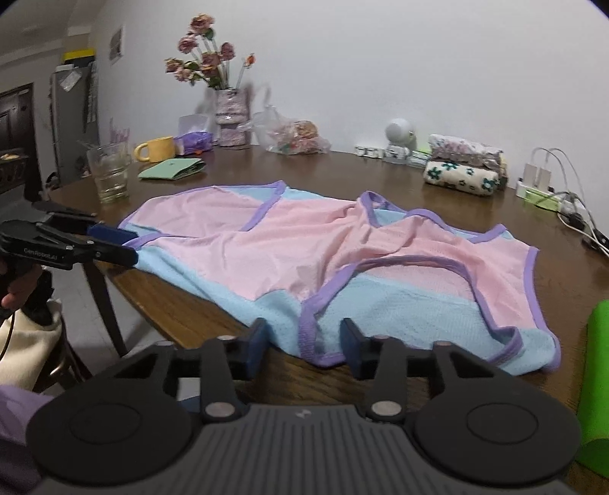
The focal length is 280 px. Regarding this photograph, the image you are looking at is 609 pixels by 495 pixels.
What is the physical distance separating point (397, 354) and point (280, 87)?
3.550ft

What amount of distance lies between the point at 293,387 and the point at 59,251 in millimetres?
218

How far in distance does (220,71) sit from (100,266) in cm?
98.4

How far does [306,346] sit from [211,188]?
0.38 m

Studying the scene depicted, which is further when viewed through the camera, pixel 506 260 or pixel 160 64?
pixel 160 64

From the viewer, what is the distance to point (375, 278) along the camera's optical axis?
8.38 inches

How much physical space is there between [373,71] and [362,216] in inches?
26.93

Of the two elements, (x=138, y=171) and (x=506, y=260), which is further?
(x=138, y=171)

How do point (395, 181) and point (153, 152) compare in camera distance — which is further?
point (153, 152)

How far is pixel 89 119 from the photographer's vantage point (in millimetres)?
2144

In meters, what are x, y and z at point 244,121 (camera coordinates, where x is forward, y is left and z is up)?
(1.031, 0.243, 0.549)

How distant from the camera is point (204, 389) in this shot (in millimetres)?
63

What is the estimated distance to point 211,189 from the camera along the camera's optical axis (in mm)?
452

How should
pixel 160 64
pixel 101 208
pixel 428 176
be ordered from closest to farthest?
pixel 101 208
pixel 428 176
pixel 160 64

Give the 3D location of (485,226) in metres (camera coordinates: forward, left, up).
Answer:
(0.340, -0.253, 0.045)

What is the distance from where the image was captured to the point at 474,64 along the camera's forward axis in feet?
1.74

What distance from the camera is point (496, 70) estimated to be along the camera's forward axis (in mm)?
500

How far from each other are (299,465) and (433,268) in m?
0.23

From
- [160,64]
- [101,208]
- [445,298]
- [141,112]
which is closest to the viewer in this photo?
[445,298]

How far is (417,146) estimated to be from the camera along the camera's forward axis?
2.435ft

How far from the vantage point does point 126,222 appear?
0.34 m

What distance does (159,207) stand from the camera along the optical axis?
38.6 cm

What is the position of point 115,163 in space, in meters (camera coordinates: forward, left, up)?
(0.430, 0.357, 0.180)
